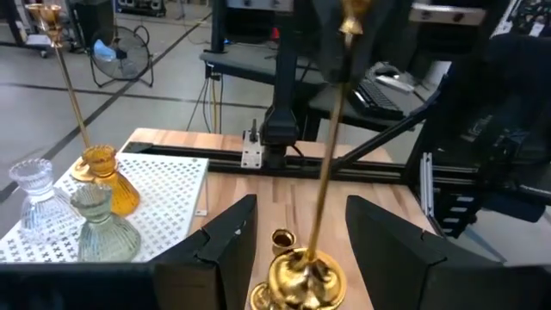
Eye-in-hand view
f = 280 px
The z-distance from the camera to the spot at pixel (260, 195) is 65.2 centimetres.
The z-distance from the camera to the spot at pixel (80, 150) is 204.9 centimetres.
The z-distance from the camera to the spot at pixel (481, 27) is 18.0 centimetres.
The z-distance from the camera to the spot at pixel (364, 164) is 77.7 centimetres.
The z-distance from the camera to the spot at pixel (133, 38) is 290.8 centimetres.
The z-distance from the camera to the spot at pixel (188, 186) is 45.3 centimetres.
